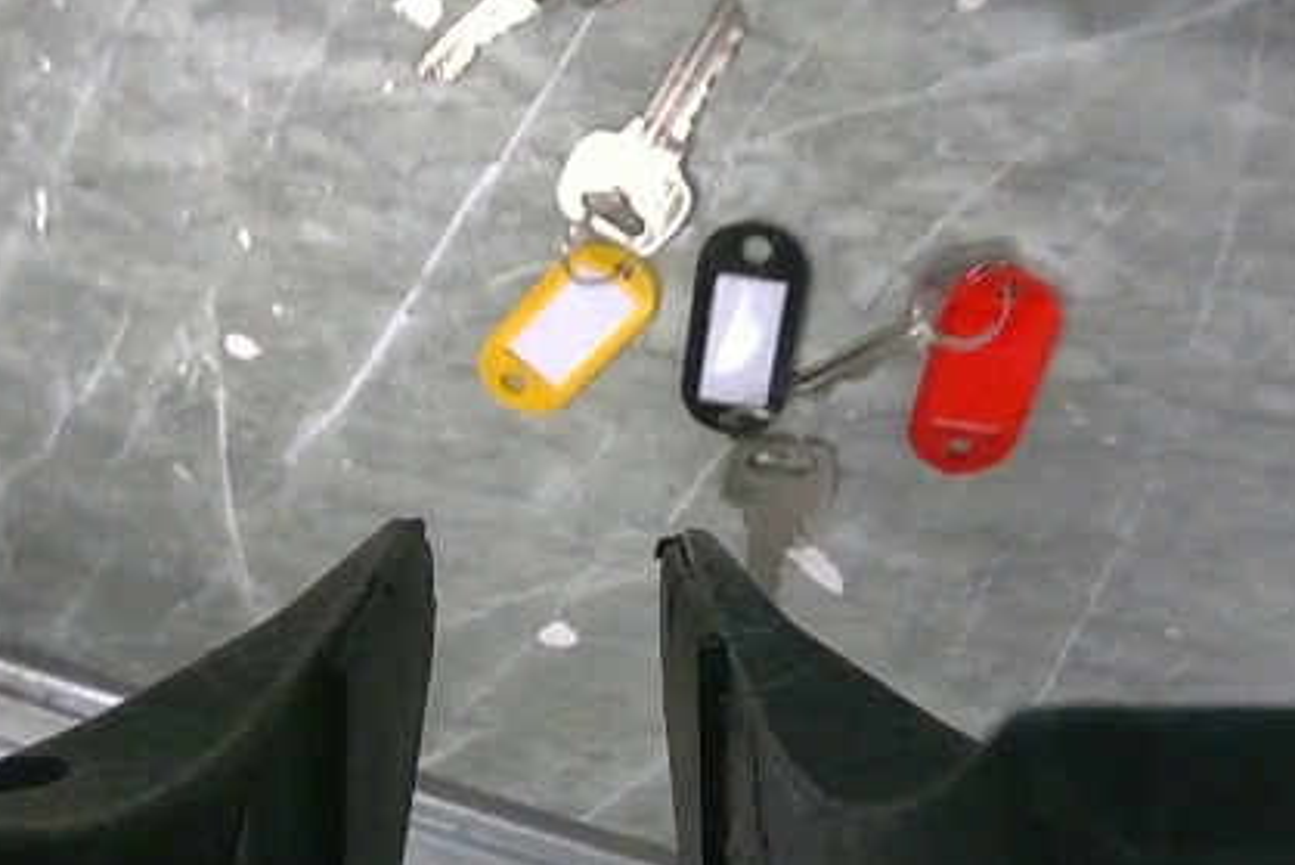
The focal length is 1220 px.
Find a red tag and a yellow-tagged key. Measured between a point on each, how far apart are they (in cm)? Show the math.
Red tag: at (999, 314), depth: about 23.3 cm
Yellow-tagged key: at (587, 308), depth: about 25.2 cm
Offset in the image plane: about 7.9 cm
Depth offset = 25.2 - 23.3 = 1.9 cm
Straight-line distance = sqrt(offset in the image plane^2 + depth offset^2) = sqrt(7.9^2 + 1.9^2) = 8.1 cm
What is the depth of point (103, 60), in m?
0.246
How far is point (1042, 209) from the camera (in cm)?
22.4
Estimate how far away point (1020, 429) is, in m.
0.248
